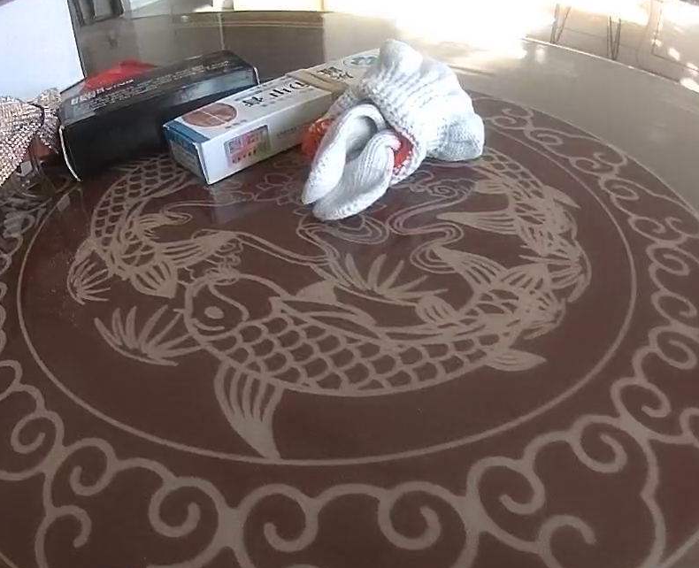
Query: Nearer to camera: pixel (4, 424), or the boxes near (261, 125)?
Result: It's pixel (4, 424).
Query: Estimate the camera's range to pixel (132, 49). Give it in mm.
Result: Pixel (132, 49) sits about 483 mm away.
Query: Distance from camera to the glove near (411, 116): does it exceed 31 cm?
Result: No.
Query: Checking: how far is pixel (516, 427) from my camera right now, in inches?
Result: About 5.2 in.
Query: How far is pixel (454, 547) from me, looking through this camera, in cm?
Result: Maybe 10.7 cm.
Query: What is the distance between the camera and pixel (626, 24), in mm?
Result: 2191 mm or so.
